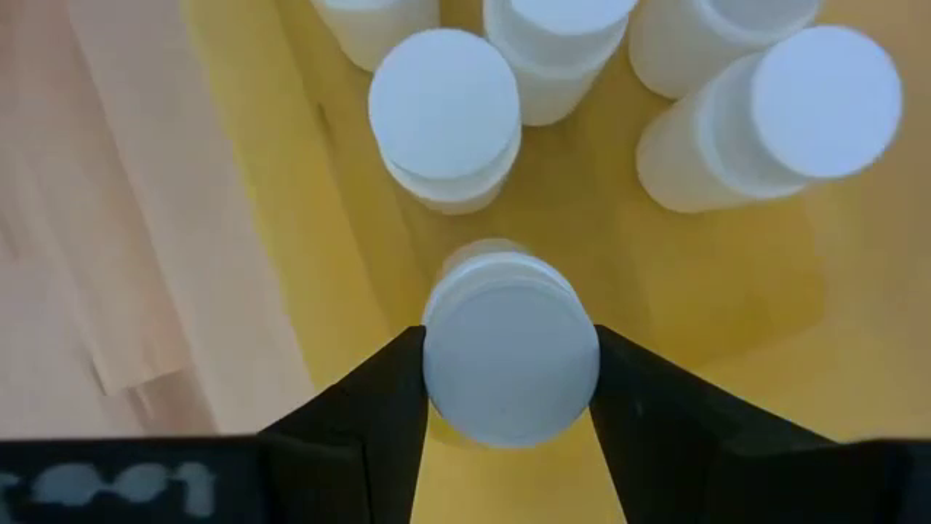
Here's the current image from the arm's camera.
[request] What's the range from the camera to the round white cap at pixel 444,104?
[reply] 11.0 cm
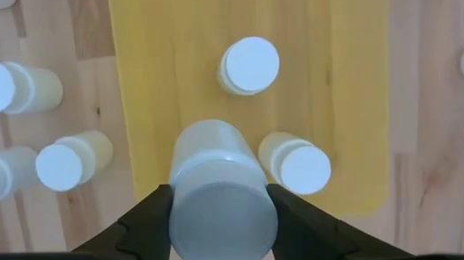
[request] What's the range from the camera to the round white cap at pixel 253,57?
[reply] 18.9 cm
